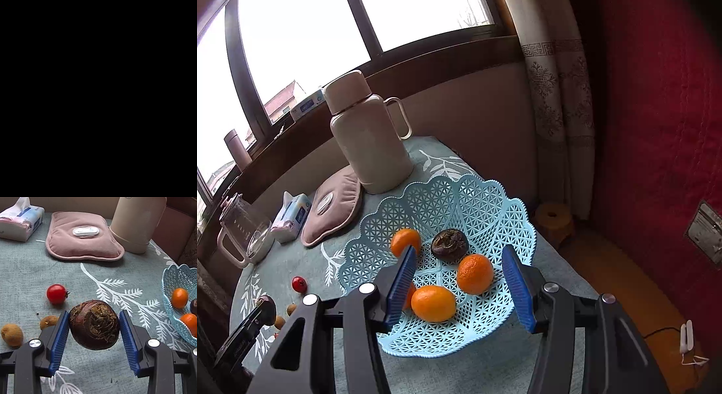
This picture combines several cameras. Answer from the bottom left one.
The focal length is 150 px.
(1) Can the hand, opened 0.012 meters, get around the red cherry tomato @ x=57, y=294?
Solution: no
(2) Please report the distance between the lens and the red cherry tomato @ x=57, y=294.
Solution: approximately 21.0 centimeters
